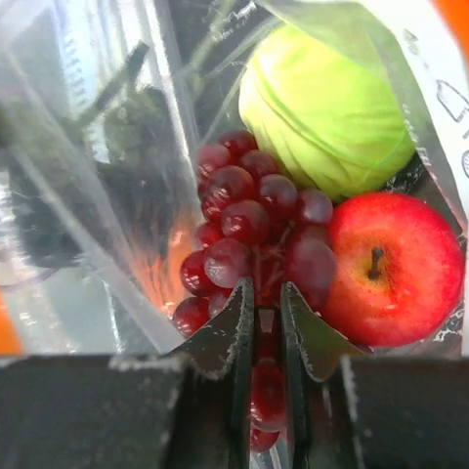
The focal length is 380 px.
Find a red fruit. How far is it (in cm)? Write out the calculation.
Pixel: (397, 283)
Opposite edges: (389, 345), (400, 193)
Apparent size = sqrt((400 - 389)^2 + (345 - 193)^2) = 152 px
Real size: about 7.0 cm
Depth = focal length * real size / apparent size = 380 * 7.0 / 152 = 17.5 cm
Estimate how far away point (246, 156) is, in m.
0.186
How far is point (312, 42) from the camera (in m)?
0.171
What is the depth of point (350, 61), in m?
0.166
